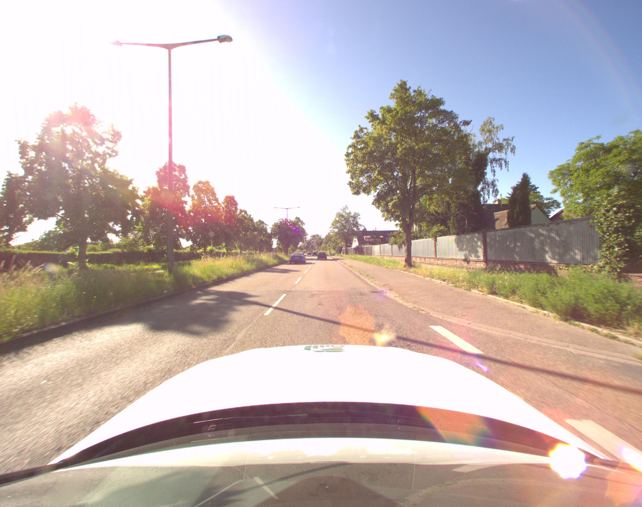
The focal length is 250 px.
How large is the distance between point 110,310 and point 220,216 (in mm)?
46720

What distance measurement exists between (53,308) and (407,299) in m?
8.91

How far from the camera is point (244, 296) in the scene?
888 cm

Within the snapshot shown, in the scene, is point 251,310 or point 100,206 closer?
point 251,310

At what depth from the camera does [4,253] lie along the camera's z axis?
19688 mm

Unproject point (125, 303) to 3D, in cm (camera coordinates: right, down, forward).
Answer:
(-529, 132, 678)

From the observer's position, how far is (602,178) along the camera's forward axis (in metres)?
22.6

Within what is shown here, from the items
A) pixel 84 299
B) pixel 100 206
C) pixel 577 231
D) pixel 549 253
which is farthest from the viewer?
pixel 100 206

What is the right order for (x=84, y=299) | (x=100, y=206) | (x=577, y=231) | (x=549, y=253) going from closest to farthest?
(x=84, y=299) < (x=577, y=231) < (x=549, y=253) < (x=100, y=206)

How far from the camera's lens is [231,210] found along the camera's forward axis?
187 ft

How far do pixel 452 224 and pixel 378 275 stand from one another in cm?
755

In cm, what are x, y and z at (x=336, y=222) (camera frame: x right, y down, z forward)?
(341, -699, 5596)

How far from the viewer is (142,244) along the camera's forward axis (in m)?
40.5

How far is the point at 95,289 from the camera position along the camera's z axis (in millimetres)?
6692

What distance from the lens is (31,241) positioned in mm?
34862

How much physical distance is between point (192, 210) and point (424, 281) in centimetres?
4397

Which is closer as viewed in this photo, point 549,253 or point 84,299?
point 84,299

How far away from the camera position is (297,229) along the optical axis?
51.5m

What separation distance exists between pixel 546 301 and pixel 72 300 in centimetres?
1061

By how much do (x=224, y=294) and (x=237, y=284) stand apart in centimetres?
305

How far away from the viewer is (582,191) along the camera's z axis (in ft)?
76.4

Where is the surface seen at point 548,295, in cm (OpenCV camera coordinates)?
(481, 88, 529)

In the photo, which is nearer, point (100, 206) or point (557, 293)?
point (557, 293)
